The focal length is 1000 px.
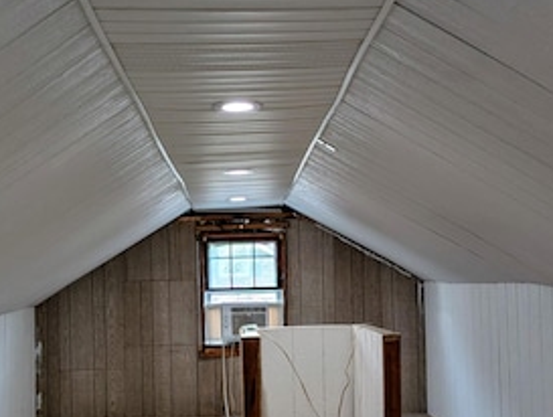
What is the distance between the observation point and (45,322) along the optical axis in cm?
1085

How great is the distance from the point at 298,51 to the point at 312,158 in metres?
2.96

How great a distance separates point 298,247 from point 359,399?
3551mm

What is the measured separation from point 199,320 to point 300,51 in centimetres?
735

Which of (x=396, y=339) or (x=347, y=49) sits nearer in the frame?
(x=347, y=49)

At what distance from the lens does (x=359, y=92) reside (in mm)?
4463

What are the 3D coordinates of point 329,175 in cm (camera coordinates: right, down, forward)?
(37, -23, 710)

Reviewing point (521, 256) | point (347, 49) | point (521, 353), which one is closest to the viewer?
point (347, 49)

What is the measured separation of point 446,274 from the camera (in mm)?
8931

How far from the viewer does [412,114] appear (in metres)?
4.23

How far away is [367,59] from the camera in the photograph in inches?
155

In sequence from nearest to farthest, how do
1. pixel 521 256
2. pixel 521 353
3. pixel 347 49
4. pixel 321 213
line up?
pixel 347 49
pixel 521 256
pixel 521 353
pixel 321 213

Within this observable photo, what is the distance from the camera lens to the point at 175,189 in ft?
27.6

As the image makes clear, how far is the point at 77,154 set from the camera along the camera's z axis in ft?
16.1

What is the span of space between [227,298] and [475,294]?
10.9ft

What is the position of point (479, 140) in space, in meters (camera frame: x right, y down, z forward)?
(0.79, -0.26, 3.98)

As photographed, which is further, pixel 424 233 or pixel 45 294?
pixel 45 294

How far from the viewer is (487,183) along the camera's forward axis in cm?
456

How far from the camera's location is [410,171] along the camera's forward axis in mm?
5318

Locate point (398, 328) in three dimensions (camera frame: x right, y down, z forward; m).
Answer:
(1.32, 1.32, 10.96)

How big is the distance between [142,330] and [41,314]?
112 centimetres

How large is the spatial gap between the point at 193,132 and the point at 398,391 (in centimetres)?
219

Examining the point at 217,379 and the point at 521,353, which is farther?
the point at 217,379
